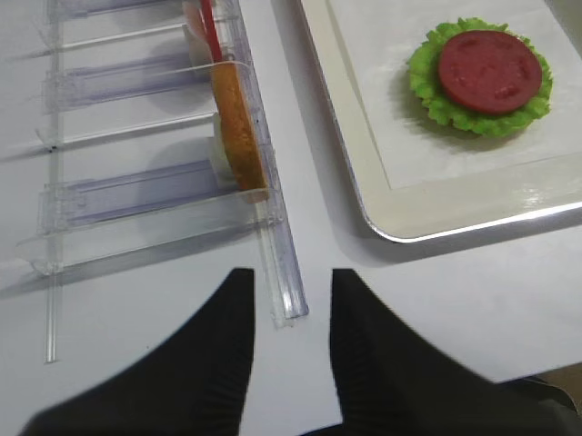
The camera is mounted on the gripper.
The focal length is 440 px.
Report the depth value at point (25, 187).
=> 36.3 cm
How far from point (25, 187) is point (90, 190)?
=> 5.3 cm
how far away is point (80, 219) from point (211, 389)
=> 32.6 cm
Is point (80, 219) more than 70 cm from where the picture was taken?
=> no
Is the camera more than 50 cm away from point (533, 137)?
=> no
How far away from the viewer does point (102, 360) sit?
=> 30.7 cm
When you look at this picture and think about how far things are from the camera, which would you say is nearer, point (90, 190) or point (211, 389)?
=> point (211, 389)
